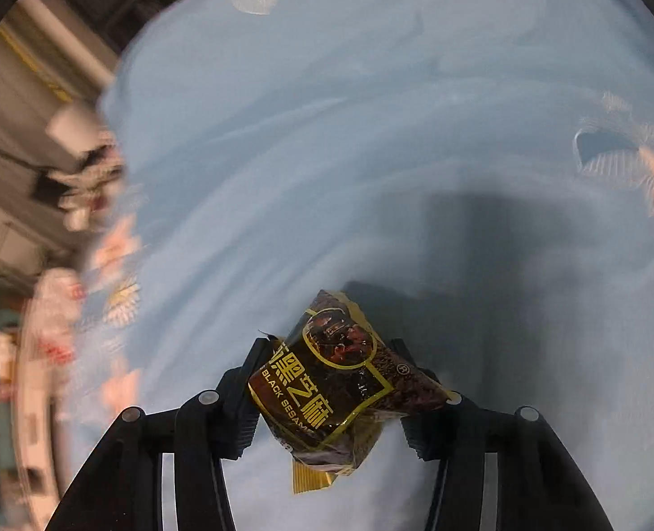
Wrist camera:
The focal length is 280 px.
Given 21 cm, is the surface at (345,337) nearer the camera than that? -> Yes
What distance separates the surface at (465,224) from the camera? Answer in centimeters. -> 14.0
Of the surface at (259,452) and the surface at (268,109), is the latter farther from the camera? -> Yes
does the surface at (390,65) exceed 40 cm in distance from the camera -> No
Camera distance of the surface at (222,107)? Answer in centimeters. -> 28.8
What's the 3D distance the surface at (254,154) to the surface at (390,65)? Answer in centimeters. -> 16.3
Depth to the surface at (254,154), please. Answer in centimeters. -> 23.5
